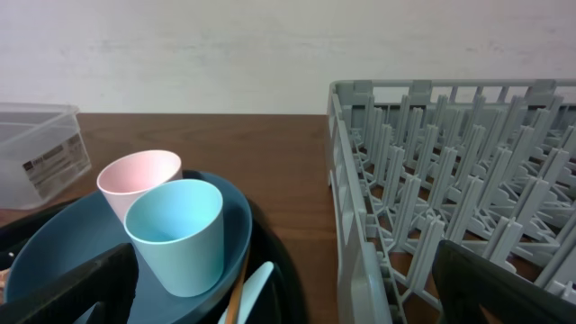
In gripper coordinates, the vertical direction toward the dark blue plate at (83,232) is down.
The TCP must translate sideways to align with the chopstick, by 1.6 inches to the left.
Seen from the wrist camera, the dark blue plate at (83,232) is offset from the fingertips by 8.2 inches to the left.
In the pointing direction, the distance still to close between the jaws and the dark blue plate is 6.5 inches.
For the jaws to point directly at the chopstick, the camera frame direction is down.
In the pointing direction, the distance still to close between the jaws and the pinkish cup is 8.0 inches.
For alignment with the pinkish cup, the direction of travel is left.
